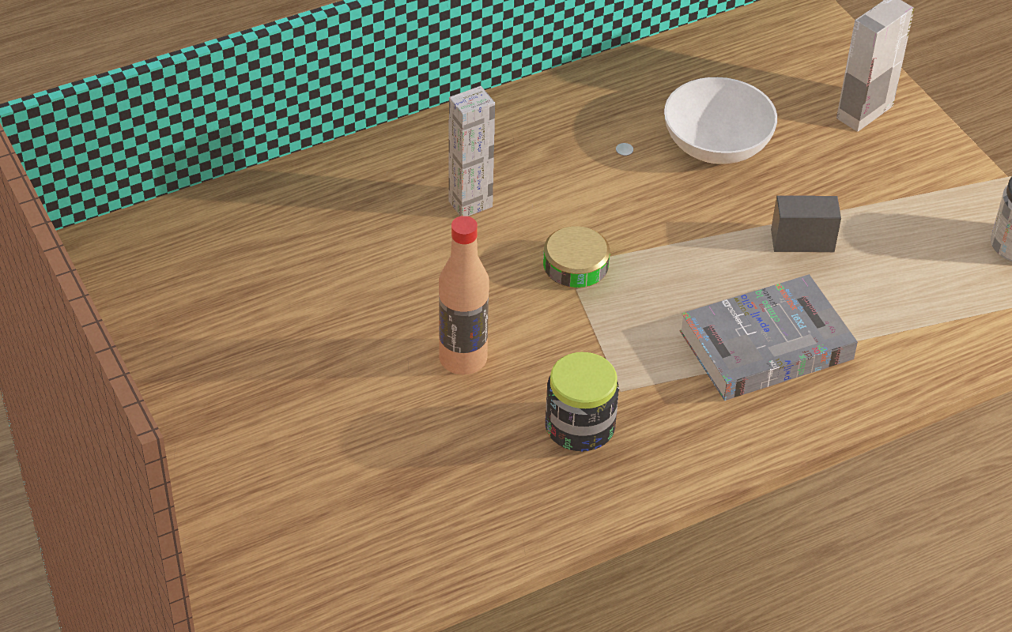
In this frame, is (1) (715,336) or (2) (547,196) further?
(2) (547,196)

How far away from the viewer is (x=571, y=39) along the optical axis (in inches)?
113.24

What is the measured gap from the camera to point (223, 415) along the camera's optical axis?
8.047 feet

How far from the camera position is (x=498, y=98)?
2.852 m

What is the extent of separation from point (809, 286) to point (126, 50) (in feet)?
7.242

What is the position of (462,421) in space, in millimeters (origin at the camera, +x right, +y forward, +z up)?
(-52, 2454, -128)

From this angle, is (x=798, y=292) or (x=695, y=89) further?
(x=695, y=89)

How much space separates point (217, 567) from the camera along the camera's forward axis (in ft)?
7.552

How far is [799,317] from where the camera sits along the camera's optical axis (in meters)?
2.536

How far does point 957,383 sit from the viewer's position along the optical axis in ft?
8.242

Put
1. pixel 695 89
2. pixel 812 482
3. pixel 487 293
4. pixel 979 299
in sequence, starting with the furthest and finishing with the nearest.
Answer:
1. pixel 812 482
2. pixel 695 89
3. pixel 979 299
4. pixel 487 293

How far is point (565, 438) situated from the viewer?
240.9cm

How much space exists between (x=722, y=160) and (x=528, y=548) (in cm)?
67.3

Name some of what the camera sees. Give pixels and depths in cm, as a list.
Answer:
- book [768, 336]: 251.3 cm

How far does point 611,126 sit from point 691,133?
0.111 m

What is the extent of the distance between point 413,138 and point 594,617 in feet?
3.279

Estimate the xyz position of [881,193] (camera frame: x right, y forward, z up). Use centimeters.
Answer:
(50.6, 273.8, 16.5)

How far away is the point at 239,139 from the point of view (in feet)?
8.868
